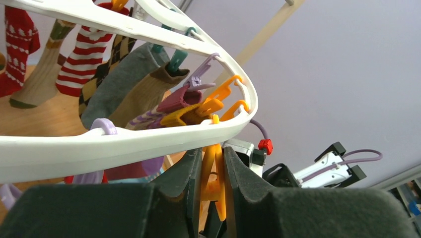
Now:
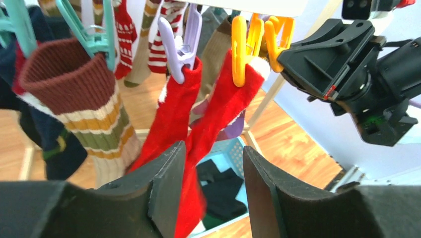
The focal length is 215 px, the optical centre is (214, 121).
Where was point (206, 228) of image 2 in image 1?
out of view
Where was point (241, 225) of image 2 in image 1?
out of view
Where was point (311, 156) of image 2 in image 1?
hidden
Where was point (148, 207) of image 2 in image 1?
on the gripper
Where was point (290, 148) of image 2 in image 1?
hidden
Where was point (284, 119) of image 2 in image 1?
hidden
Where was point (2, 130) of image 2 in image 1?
out of view
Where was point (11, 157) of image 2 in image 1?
out of view
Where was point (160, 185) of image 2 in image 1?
on the gripper
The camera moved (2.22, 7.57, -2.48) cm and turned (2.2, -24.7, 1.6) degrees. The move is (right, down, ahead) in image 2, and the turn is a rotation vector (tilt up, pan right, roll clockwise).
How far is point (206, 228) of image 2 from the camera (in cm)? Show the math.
Same point in image 1: out of view, so can't triangulate
Depth ≈ 48.2 cm
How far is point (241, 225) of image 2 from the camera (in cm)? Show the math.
Same point in image 1: out of view, so can't triangulate
Depth ≈ 53.3 cm
